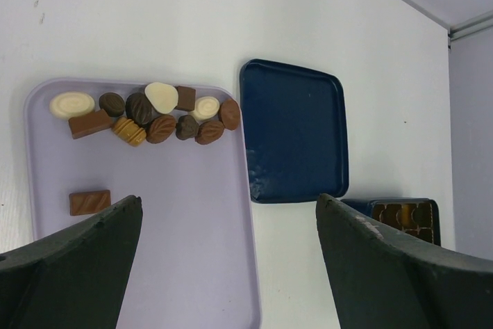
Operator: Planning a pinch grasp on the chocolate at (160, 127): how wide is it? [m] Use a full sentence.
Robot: To grasp the chocolate at (160, 127), the gripper must open about 0.022 metres.
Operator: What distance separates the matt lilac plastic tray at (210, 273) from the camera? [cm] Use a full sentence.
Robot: The range from the camera to the matt lilac plastic tray at (210, 273) is 34.0 centimetres.
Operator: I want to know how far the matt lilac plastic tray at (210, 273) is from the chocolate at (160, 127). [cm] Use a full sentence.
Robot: The distance from the matt lilac plastic tray at (210, 273) to the chocolate at (160, 127) is 17.2 centimetres.
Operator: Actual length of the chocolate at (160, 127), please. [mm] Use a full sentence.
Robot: A ruler laid along the chocolate at (160, 127) would read about 37 millimetres.
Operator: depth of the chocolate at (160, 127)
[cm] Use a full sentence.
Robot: The depth of the chocolate at (160, 127) is 30.6 centimetres.
